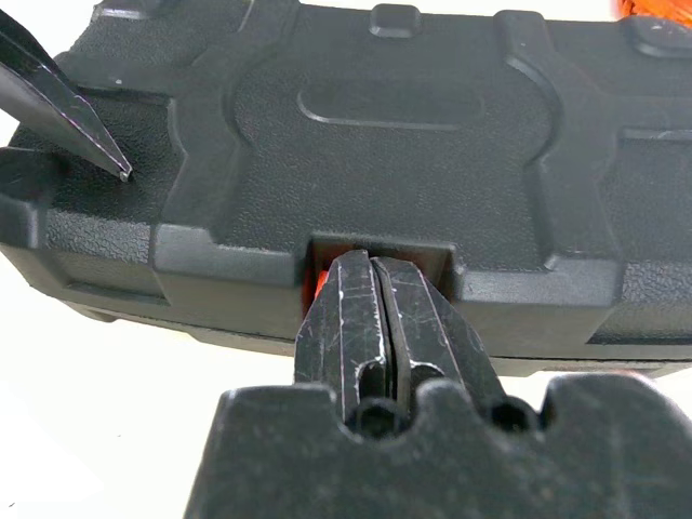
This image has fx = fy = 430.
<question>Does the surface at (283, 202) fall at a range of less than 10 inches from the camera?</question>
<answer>yes</answer>
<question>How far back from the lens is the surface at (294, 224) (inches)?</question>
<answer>around 4.4 inches</answer>
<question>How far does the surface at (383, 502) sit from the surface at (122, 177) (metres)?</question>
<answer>around 0.112 metres</answer>
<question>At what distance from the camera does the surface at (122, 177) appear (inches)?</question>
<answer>around 4.7 inches</answer>
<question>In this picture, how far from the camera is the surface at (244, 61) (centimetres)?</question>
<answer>around 14.8 centimetres</answer>
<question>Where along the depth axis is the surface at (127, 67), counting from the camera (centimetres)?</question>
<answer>around 14.6 centimetres</answer>
